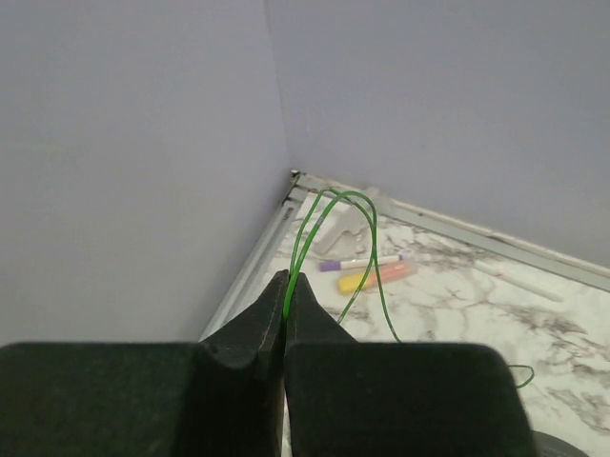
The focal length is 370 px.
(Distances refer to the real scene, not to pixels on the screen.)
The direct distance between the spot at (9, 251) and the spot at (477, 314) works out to 0.518 metres.
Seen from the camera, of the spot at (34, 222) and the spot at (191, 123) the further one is the spot at (191, 123).
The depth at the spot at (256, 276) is 0.562 metres.
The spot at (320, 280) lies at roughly 0.549 metres from the camera.
